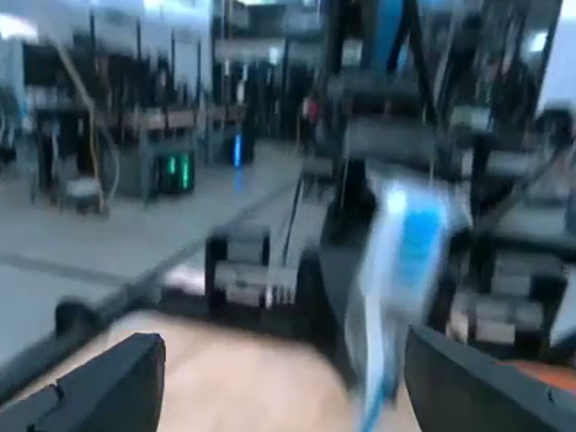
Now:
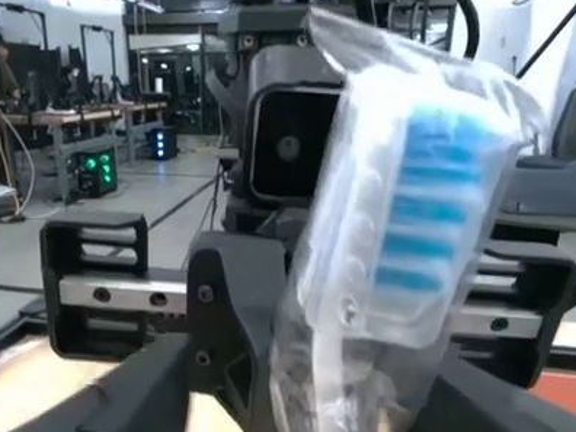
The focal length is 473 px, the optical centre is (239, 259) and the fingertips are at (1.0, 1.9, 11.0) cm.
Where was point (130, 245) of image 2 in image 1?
[258, 251]
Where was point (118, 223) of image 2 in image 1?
[255, 237]
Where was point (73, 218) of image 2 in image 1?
[225, 232]
